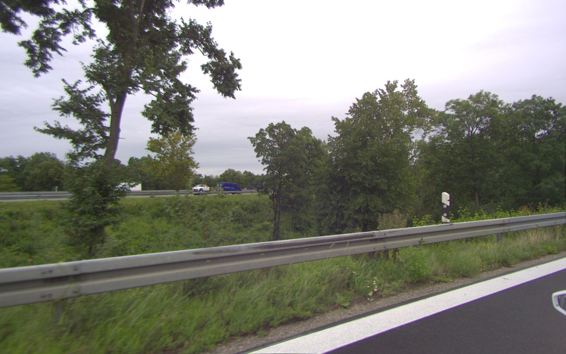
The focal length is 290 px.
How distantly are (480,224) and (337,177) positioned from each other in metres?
15.9

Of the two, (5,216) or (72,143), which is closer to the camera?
(72,143)

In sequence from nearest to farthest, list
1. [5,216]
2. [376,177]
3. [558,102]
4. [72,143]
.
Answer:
[72,143], [376,177], [5,216], [558,102]

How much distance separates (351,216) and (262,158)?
1948 cm

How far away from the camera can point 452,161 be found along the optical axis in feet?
115

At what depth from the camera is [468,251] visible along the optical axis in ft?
16.4

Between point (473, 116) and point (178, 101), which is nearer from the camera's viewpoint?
point (178, 101)

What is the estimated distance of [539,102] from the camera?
102ft

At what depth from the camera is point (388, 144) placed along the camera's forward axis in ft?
63.5

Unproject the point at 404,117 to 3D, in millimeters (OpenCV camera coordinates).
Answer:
(8701, -4274, 21110)

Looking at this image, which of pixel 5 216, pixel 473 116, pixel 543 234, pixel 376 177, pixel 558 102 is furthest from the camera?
pixel 558 102

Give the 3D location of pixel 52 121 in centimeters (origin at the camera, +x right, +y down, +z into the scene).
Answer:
(-640, -152, 797)

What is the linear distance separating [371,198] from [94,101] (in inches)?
648

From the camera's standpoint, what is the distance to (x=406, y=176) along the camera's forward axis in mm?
19035

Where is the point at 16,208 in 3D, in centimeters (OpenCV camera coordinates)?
(-2483, 258, 2680)

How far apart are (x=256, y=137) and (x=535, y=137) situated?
99.7 ft

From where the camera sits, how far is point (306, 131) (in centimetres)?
4599

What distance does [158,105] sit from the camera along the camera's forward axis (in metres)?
8.08

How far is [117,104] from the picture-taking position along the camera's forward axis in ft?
29.3

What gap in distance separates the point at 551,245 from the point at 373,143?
12761mm

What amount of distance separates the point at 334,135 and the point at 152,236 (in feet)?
69.9

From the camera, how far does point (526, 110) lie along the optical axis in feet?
102

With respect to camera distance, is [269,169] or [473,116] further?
[269,169]
